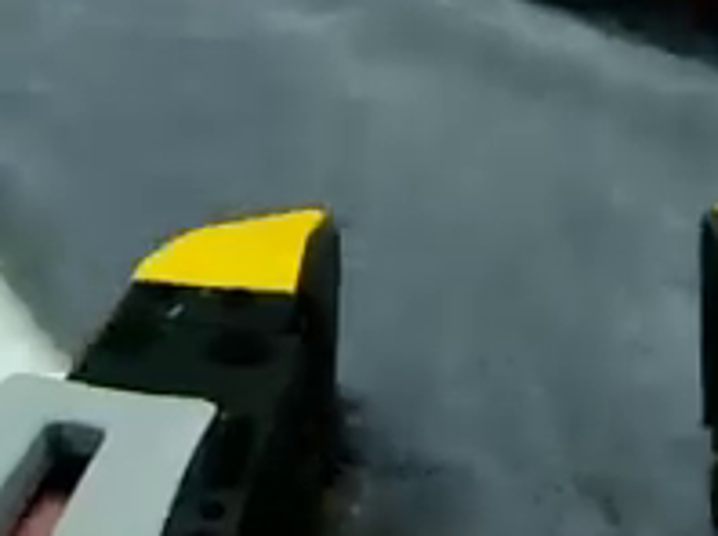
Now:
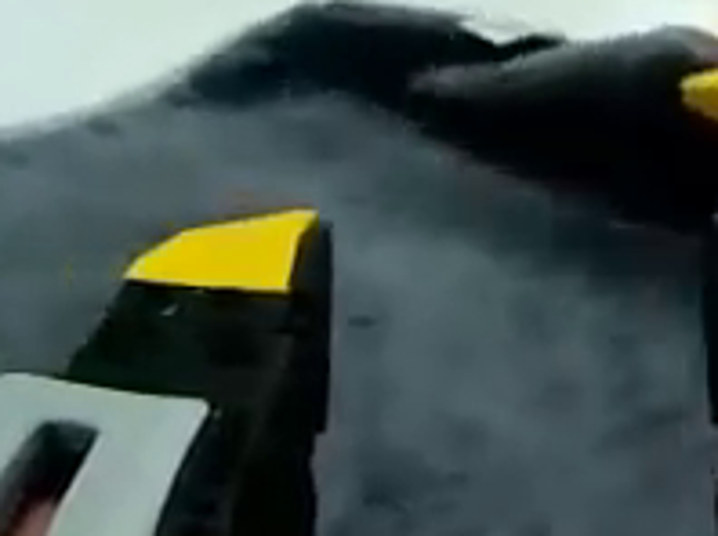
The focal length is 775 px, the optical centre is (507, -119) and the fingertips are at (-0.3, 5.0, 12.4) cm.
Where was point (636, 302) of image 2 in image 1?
[627, 135]
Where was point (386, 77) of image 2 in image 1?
out of view
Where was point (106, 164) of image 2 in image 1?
out of view
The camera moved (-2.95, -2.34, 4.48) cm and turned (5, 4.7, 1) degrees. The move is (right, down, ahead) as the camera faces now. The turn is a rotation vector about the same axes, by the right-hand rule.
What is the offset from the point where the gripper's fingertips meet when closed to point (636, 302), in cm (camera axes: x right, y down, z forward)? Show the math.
Same point in image 1: (627, 135)
Lens distortion: too large to triangulate
Depth by eye ≈ 22.0 cm
Right of the camera ≈ 4.1 cm
Down from the camera ≈ 13.6 cm
Offset = (right, down, depth) - fingertips = (4.1, 13.6, 22.0) - (-0.3, 5.0, 12.4) = (4.4, 8.6, 9.6) cm
Is that point where the fingertips would close? no
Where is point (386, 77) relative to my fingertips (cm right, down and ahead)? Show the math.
Same point in image 1: out of view, so can't triangulate
Depth by eye ≈ 31.8 cm
Right of the camera ≈ -5.2 cm
Down from the camera ≈ 8.3 cm
Offset = (right, down, depth) - fingertips = (-5.2, 8.3, 31.8) - (-0.3, 5.0, 12.4) = (-4.9, 3.3, 19.4) cm
Is that point where the fingertips would close? no
